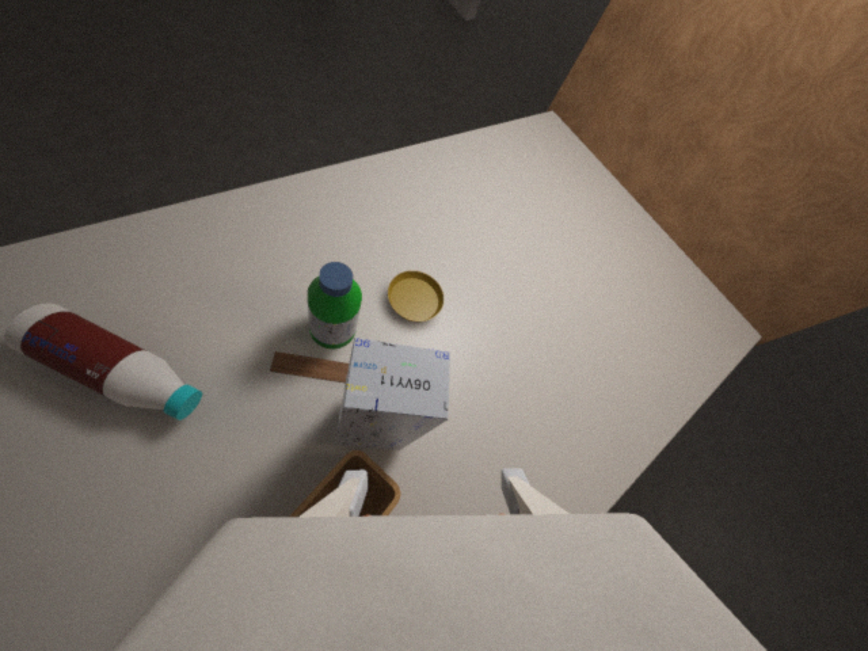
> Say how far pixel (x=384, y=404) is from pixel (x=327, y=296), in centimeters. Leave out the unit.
14.6
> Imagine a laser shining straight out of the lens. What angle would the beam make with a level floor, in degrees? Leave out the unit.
60
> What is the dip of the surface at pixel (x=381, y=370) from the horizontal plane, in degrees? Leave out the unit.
0
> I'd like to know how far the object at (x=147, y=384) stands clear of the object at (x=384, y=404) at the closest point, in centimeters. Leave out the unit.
13.0
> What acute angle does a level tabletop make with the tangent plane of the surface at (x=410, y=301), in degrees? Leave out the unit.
0
